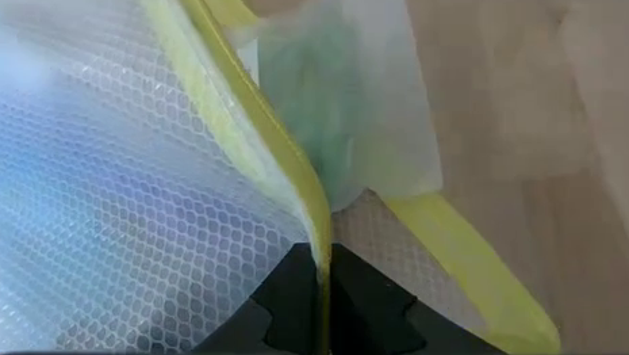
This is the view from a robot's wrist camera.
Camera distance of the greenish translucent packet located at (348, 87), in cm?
~19.1 cm.
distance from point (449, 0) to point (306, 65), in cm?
~6.9 cm.
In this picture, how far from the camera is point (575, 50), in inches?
~7.1 in.
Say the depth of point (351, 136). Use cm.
~18.4 cm.
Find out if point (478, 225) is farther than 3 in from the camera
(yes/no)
Yes.
